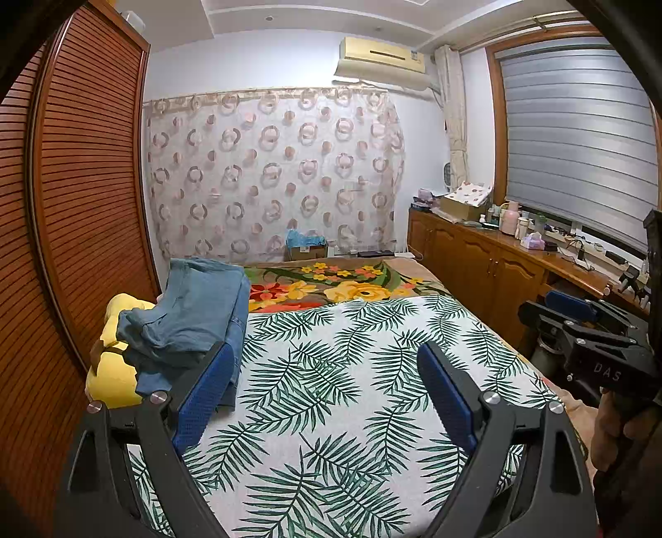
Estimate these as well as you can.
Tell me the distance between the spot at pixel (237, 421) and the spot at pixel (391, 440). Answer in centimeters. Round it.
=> 21 centimeters
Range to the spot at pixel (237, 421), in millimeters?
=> 298 millimeters
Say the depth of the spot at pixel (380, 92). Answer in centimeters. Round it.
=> 186 centimeters
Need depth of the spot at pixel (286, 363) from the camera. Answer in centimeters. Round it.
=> 41 centimeters
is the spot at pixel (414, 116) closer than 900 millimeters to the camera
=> No
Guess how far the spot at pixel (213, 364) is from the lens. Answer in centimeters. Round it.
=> 9 centimeters
